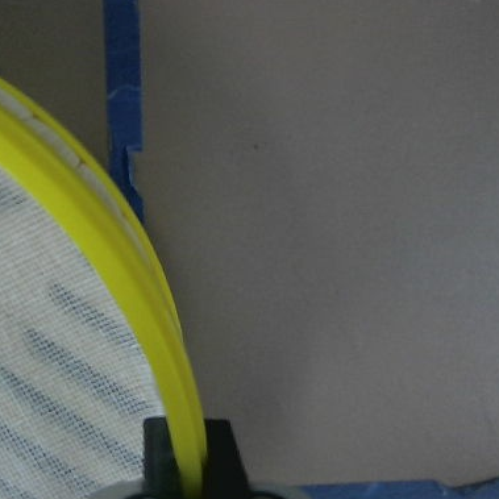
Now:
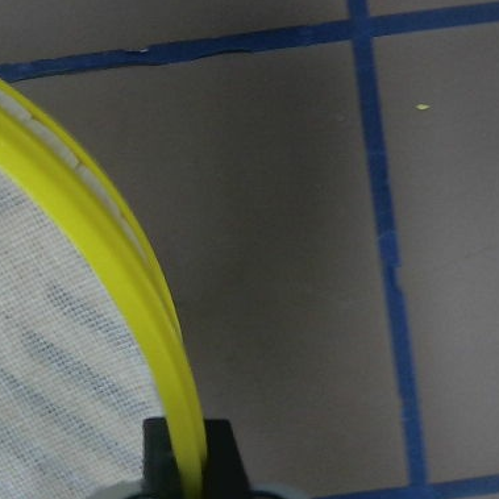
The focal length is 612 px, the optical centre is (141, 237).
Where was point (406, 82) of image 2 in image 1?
out of view
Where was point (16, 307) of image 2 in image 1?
moved
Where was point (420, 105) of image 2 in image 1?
out of view
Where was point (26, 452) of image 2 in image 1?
moved
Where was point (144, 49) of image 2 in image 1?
out of view
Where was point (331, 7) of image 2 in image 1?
out of view
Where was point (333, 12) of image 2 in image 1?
out of view
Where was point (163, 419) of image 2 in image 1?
moved
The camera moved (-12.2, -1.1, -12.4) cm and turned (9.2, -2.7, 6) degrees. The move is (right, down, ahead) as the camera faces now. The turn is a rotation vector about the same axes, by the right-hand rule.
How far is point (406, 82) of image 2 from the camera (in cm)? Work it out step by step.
Match in image 1: out of view, so can't triangulate
Depth ~ 30.0 cm
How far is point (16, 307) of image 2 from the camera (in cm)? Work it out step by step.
Match in image 1: it moved, so can't triangulate
Depth ~ 15.8 cm
